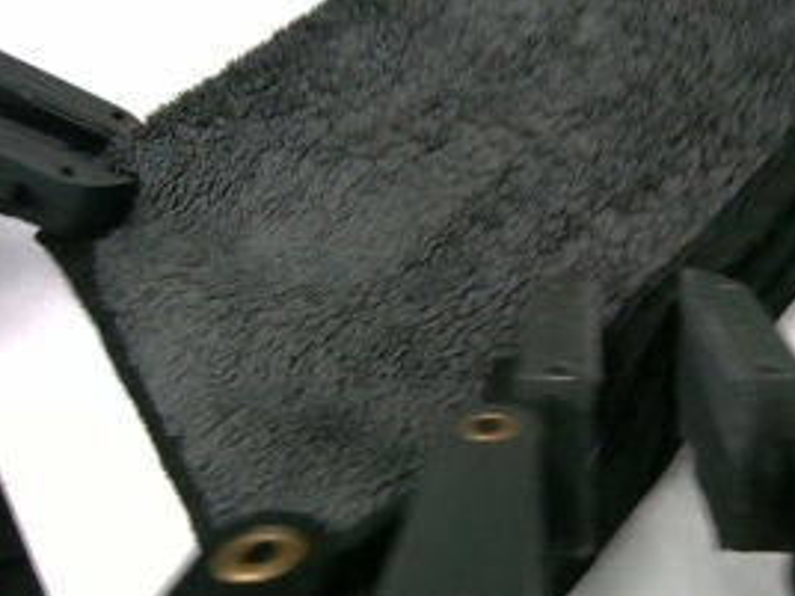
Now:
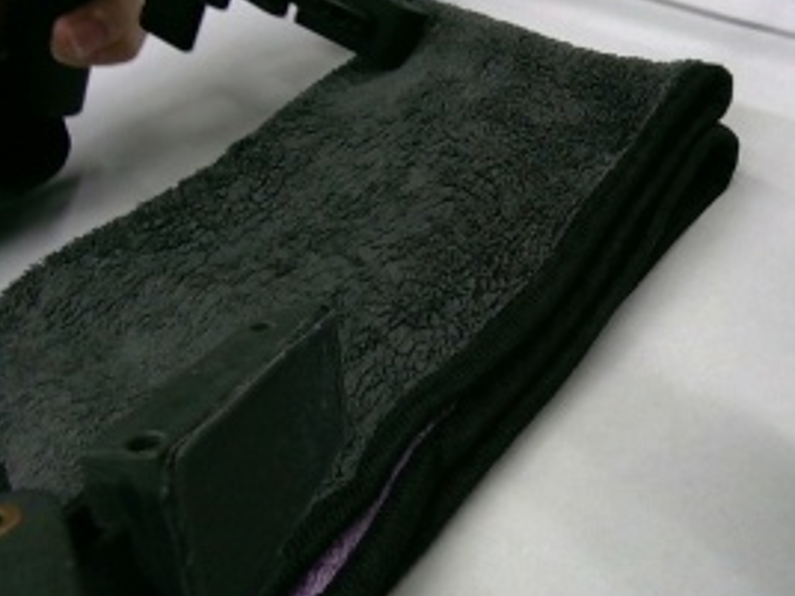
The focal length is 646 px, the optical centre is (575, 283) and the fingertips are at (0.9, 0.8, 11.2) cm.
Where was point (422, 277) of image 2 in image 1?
[625, 148]
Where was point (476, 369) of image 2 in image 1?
[720, 258]
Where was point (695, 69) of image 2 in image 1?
out of view
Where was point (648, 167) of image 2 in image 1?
out of view
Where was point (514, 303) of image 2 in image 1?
[758, 178]
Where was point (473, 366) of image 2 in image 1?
[715, 254]
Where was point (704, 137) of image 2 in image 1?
out of view
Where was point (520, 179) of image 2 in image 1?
[733, 25]
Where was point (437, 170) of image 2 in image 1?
[617, 18]
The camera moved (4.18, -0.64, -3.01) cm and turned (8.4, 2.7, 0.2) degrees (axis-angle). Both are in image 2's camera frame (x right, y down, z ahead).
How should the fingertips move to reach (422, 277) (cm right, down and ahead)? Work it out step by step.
Same point in image 1: (625, 148)
Lens distortion: small
With the camera's turn undone = (625, 148) rotated by (-8.4, -2.7, -0.2) degrees = (593, 245)
Disparity in x = 593 - 422 = 171 px
Pixels from centre = 593 - 575 = 18 px
Depth = (focal length * move right - pixels from centre * move ahead) / disparity = (646 * 4.18 - 18 * (-3.01)) / 171 = (2700.28 - (-54.18)) / 171 = 2754.46 / 171 = 16.1 cm
Right of the camera = (x - centre x) * depth / focal length = (422 - 575) * 16.1 / 646 = -3.8 cm
Down from the camera = (y - centre y) * depth / focal length = (277 - 283) * 16.1 / 646 = -0.1 cm
Offset = (right, down, depth) - fingertips = (-3.8, -0.1, 16.1) - (0.9, 0.8, 11.2) = (-4.7, -0.9, 4.9) cm
Between the fingers? no
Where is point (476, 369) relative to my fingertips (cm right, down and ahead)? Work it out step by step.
Same point in image 1: (720, 258)
Lens distortion: small
With the camera's turn undone = (720, 258) rotated by (-8.4, -2.7, -0.2) degrees = (689, 352)
Disparity in x = 689 - 476 = 213 px
Pixels from centre = 689 - 575 = 114 px
Depth = (focal length * move right - pixels from centre * move ahead) / disparity = (646 * 4.18 - 114 * (-3.01)) / 213 = (2700.28 - (-343.14)) / 213 = 3043.42 / 213 = 14.3 cm
Right of the camera = (x - centre x) * depth / focal length = (476 - 575) * 14.3 / 646 = -2.2 cm
Down from the camera = (y - centre y) * depth / focal length = (369 - 283) * 14.3 / 646 = 1.9 cm
Offset = (right, down, depth) - fingertips = (-2.2, 1.9, 14.3) - (0.9, 0.8, 11.2) = (-3.1, 1.1, 3.1) cm
Between the fingers? no
